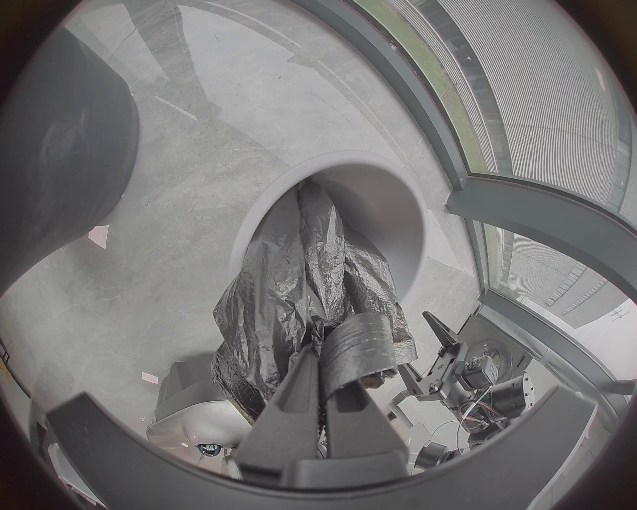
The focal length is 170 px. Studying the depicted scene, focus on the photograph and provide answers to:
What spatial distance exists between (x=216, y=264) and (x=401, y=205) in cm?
35.4

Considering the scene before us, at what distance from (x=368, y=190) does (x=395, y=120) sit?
342 millimetres

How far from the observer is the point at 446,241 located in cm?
61.8

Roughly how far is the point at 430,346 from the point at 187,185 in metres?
1.607

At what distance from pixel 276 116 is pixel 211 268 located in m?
0.331

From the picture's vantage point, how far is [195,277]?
1.057 feet

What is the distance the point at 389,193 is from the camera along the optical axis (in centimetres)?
17.5

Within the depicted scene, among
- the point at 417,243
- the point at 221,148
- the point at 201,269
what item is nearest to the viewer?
the point at 417,243

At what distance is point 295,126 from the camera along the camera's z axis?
28.3cm

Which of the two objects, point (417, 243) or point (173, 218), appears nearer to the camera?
point (417, 243)

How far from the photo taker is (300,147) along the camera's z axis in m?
0.305

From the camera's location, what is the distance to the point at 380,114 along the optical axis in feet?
1.070

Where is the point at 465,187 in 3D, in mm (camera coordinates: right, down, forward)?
(523, -244, 474)

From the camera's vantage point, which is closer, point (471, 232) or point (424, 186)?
point (424, 186)

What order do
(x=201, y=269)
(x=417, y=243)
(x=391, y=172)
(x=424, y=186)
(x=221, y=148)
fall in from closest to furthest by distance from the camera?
(x=391, y=172) < (x=417, y=243) < (x=221, y=148) < (x=201, y=269) < (x=424, y=186)

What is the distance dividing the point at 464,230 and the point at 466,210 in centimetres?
26.0

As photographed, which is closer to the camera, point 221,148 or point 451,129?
point 221,148

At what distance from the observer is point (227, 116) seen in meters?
0.232

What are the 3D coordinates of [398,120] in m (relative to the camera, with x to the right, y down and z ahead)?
(0.204, -0.349, 0.348)

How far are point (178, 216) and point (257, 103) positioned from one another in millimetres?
257

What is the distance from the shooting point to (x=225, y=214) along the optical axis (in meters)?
0.303

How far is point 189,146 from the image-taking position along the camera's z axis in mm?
228

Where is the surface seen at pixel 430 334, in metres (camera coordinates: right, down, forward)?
(0.752, 0.531, 0.978)
